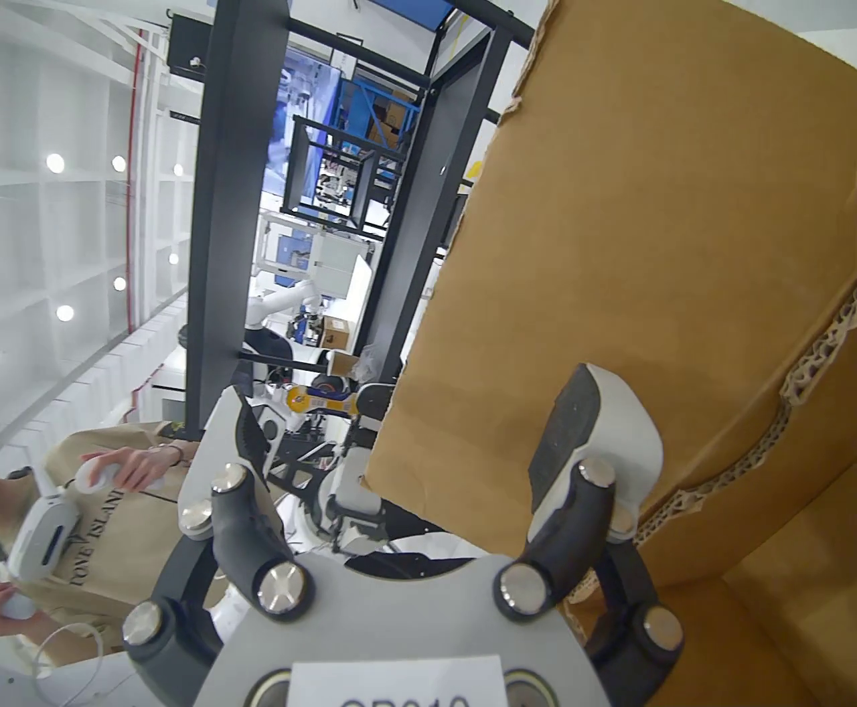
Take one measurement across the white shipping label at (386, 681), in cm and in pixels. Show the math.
True size ≈ 3.2 cm
Opposite edges: (290, 681), (503, 681)
Apparent size = 503 - 290 = 213 px
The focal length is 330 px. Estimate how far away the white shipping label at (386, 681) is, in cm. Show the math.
Depth = focal length * true size / apparent size = 330 * 3.2 / 213 = 5.0 cm
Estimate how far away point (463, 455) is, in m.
0.16
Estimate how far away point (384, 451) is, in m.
0.17
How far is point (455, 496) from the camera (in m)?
0.17
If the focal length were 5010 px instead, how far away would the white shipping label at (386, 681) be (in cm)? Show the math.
Depth = focal length * true size / apparent size = 5010 * 3.2 / 213 = 75.3 cm
